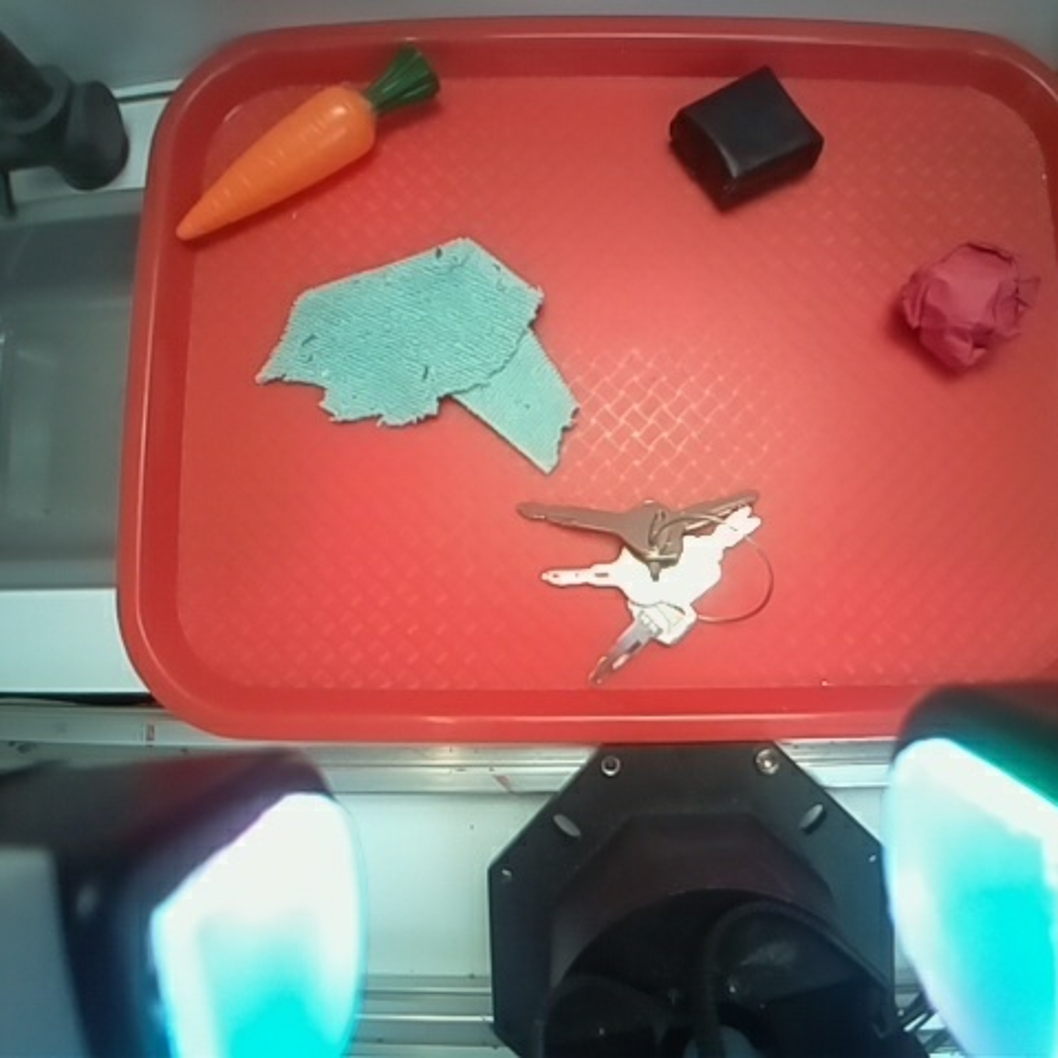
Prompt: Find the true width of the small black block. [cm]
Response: 5.0

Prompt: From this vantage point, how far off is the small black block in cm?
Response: 28.6

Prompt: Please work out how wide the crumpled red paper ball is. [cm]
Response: 4.9

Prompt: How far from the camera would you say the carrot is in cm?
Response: 28.0

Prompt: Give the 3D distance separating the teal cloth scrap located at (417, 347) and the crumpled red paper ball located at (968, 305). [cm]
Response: 22.0

